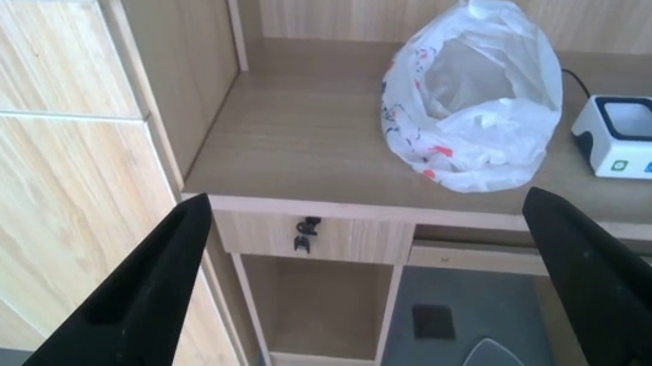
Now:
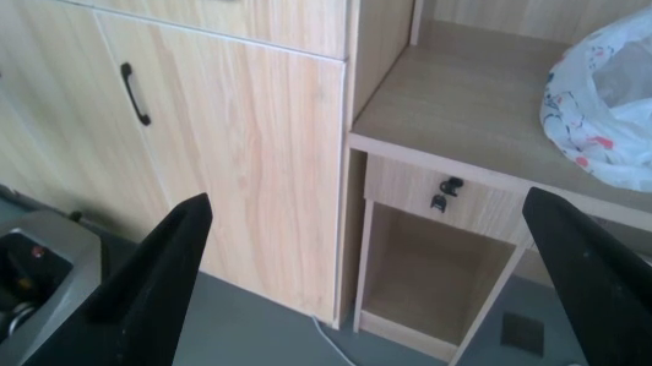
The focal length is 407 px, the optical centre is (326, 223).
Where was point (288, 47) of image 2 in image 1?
[71, 113]
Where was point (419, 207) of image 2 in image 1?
[285, 250]
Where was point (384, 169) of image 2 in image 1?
[235, 222]
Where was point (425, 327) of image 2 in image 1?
[338, 349]
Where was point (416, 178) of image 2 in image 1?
[271, 224]
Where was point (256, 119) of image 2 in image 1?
[70, 196]
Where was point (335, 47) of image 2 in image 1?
[126, 106]
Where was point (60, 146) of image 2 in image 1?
out of view
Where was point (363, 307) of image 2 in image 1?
[270, 349]
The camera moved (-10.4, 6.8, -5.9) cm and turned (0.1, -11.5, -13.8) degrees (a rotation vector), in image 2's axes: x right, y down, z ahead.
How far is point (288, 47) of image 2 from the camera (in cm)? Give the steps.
Match in image 1: (71, 113)
Lens distortion: small
Without the rotation = (71, 113) rotated by (-0.1, 11.5, 13.8) degrees = (202, 80)
Parallax in x = 202 - 288 = -86 px
Pixels from centre = 202 - 326 = -124 px
Depth = (focal length × move right - pixels from centre × move ahead) / parallax = (407 × (-10.4) - (-124) × (-5.9)) / (-86) = (-4232.8 - 731.6) / (-86) = -4964.4 / (-86) = 57.7 cm
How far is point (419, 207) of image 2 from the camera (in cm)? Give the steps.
Match in image 1: (285, 250)
Lens distortion: small
Without the rotation = (285, 250) rotated by (-0.1, 11.5, 13.8) degrees = (361, 250)
Parallax in x = 361 - 419 = -58 px
Pixels from centre = 361 - 326 = 35 px
Depth = (focal length × move right - pixels from centre × move ahead) / parallax = (407 × (-10.4) - 35 × (-5.9)) / (-58) = (-4232.8 - (-206.5)) / (-58) = -4026.3 / (-58) = 69.4 cm
